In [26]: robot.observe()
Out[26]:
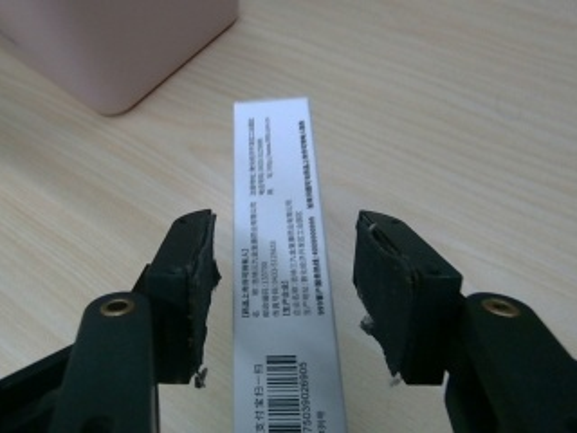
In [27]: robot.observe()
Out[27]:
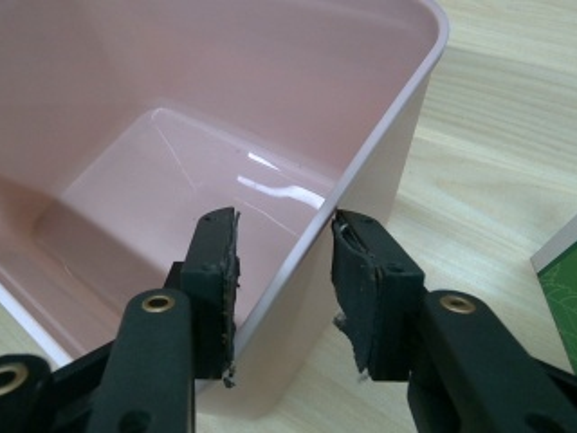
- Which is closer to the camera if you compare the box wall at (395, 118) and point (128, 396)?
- Point (128, 396)
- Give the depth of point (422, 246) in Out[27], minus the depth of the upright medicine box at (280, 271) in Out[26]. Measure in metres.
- 0.114 metres
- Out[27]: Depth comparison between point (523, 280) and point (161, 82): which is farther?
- Point (161, 82)
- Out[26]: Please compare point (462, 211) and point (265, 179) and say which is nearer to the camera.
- Point (265, 179)
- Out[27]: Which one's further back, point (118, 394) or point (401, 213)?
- Point (401, 213)
